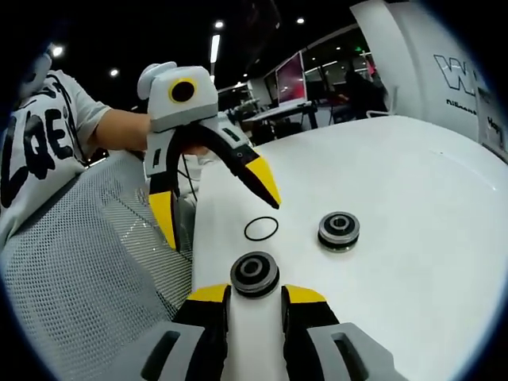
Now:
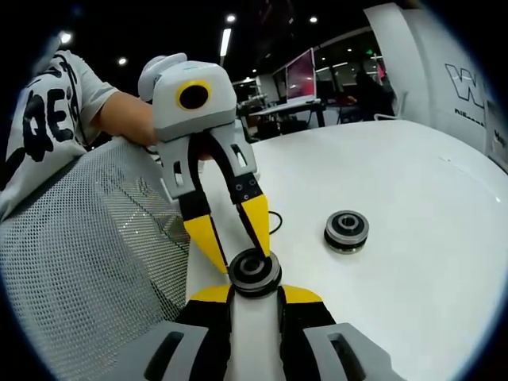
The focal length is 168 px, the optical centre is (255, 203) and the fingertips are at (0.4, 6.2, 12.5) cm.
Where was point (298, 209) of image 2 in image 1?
[293, 211]
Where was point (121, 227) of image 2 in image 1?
[123, 236]
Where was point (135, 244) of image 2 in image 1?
[137, 252]
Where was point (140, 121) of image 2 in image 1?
[135, 132]
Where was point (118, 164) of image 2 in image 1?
[117, 177]
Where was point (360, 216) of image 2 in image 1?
[351, 216]
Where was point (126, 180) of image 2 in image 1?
[124, 191]
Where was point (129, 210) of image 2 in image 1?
[129, 220]
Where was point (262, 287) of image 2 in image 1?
[261, 287]
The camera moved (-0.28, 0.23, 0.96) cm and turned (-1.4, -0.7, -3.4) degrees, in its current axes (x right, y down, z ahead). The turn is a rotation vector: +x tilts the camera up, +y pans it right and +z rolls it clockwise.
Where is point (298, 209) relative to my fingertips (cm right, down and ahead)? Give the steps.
In image 1: (293, 211)
Lens distortion: small
With the camera's turn undone = (293, 211) rotated by (1.4, 0.7, 3.4) degrees = (295, 209)
Shift in x = 295 - 298 = -3 px, too small to triangulate
Estimated depth ≈ 20.2 cm
Right of the camera = (x - centre x) · depth / focal length = (298 - 255) · 20.2 / 168 = 5.2 cm
Down from the camera = (y - centre y) · depth / focal length = (209 - 203) · 20.2 / 168 = 0.7 cm
From the fingertips = (right, down, depth) - fingertips = (5.2, 0.7, 20.2) - (0.4, 6.2, 12.5) = (4.8, -5.5, 7.7) cm
Between the fingers? no
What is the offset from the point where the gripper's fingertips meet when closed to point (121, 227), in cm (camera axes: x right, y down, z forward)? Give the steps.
In image 1: (123, 236)
Lens distortion: too large to triangulate
Estimated depth ≈ 14.4 cm
Right of the camera ≈ -15.1 cm
Down from the camera ≈ 2.7 cm
From the fingertips = (right, down, depth) - fingertips = (-15.1, 2.7, 14.4) - (0.4, 6.2, 12.5) = (-15.5, -3.5, 1.9) cm
Between the fingers? no
